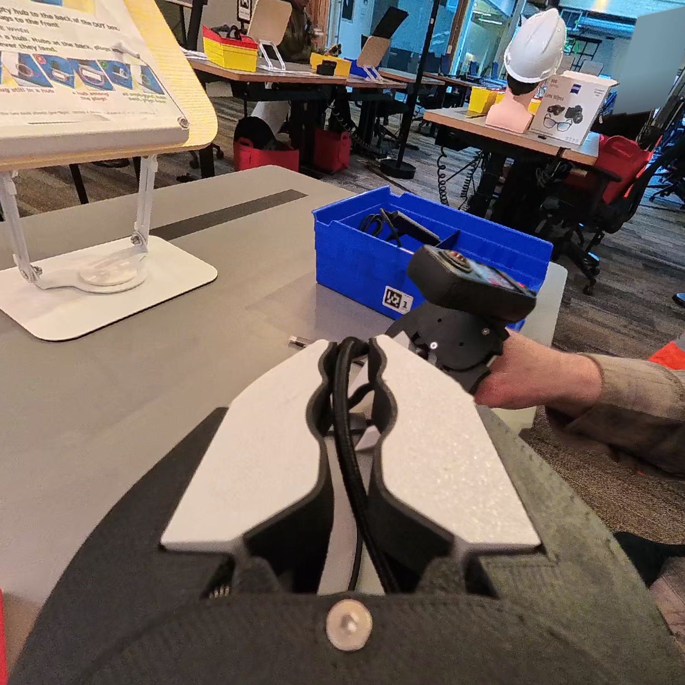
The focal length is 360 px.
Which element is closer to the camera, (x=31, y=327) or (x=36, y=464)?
(x=36, y=464)

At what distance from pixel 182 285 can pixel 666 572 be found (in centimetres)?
58.6

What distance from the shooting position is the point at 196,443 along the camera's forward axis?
0.269ft

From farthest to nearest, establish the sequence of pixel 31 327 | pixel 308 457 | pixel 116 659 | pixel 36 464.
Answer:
1. pixel 31 327
2. pixel 36 464
3. pixel 308 457
4. pixel 116 659

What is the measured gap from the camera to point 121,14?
0.426m

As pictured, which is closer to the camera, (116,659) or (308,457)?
(116,659)

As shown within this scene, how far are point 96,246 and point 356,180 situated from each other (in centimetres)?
331.3

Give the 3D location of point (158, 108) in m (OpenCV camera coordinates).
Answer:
(-0.199, -0.251, 0.425)

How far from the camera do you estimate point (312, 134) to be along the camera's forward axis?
348.2 centimetres

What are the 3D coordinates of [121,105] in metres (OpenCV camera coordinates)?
(-0.220, -0.235, 0.393)

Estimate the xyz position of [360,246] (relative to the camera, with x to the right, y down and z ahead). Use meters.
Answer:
(0.024, -0.118, 0.471)

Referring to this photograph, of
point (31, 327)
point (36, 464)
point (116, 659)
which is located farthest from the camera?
point (31, 327)

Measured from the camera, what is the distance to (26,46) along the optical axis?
1.153ft

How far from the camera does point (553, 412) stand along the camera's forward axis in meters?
0.341

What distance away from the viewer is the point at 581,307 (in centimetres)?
221.6

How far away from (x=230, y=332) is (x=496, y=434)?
0.390 m

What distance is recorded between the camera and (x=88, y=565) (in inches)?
2.27

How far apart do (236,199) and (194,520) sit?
78.8cm

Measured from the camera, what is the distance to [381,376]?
10.4 cm

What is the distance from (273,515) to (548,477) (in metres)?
0.056

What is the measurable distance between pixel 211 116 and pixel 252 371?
329mm

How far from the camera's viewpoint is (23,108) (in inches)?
13.02
